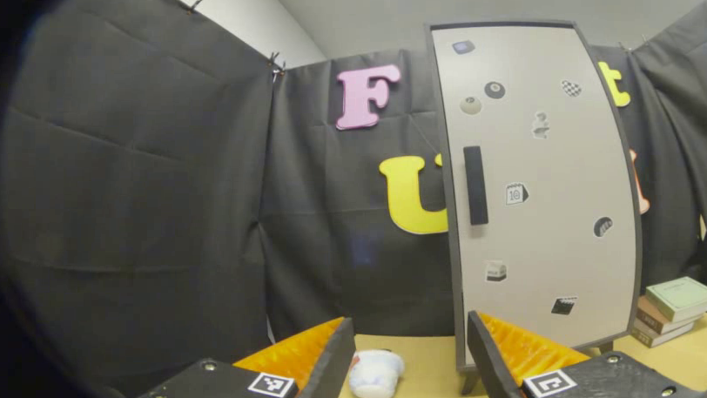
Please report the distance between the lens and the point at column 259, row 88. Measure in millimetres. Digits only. 1262
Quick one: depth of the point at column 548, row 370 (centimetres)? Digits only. 6.7
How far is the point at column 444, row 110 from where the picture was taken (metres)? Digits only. 0.512
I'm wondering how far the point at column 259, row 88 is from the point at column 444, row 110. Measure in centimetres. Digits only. 109.2
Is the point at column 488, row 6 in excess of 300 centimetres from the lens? No.
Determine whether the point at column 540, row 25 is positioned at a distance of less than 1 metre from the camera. Yes.
